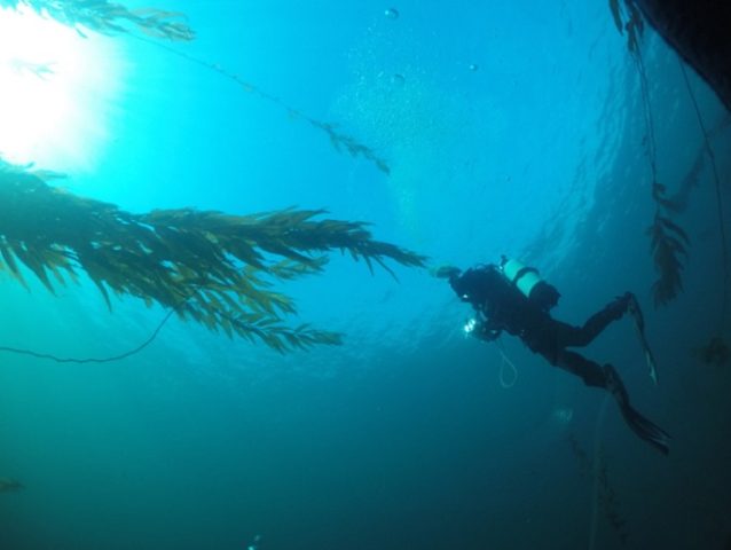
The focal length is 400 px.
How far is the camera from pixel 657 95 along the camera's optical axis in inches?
686

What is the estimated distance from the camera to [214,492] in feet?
132

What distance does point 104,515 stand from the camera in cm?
3903

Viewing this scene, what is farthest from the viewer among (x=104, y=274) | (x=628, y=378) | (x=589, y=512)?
(x=628, y=378)

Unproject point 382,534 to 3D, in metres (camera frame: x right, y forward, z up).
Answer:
(1.27, 30.34, -19.78)

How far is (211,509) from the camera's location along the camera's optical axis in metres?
39.7

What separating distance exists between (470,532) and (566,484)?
22.9 ft

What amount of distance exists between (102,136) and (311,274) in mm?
11060

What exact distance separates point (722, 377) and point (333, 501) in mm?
32575

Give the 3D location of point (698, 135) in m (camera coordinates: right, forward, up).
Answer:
(15.70, 18.78, 6.57)

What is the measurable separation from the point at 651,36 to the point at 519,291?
1572cm

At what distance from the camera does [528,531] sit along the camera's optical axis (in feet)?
74.6

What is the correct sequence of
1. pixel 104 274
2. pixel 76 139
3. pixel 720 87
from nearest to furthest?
pixel 720 87, pixel 104 274, pixel 76 139

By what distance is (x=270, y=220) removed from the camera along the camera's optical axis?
8.95 ft

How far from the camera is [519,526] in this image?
78.1 feet

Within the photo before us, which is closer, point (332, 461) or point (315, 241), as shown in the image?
point (315, 241)

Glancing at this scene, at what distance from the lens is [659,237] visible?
476cm

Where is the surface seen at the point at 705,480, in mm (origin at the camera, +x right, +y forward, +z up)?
(13703, 16062, -8296)

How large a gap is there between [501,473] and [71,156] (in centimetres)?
3258

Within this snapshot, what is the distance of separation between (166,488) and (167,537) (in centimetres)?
564

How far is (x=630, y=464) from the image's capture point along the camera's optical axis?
21.0 meters

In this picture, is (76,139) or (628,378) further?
(628,378)

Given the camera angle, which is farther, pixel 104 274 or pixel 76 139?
pixel 76 139
